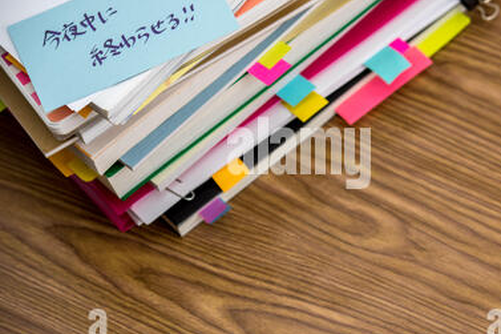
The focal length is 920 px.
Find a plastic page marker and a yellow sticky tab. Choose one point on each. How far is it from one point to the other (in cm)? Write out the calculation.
Plastic page marker: pixel (380, 89), depth ~ 66.1 cm
Yellow sticky tab: pixel (443, 33), depth ~ 68.2 cm
Gap across the image ~ 6.5 cm
Depth gap = 68.2 - 66.1 = 2.1 cm
Total distance = sqrt(gap across the image**2 + depth gap**2) = sqrt(6.5**2 + 2.1**2) = 6.8 cm
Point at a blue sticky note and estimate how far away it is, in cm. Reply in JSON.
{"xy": [388, 64], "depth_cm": 65.2}
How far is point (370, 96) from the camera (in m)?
0.659
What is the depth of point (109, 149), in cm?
55.3
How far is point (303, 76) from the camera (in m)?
0.642
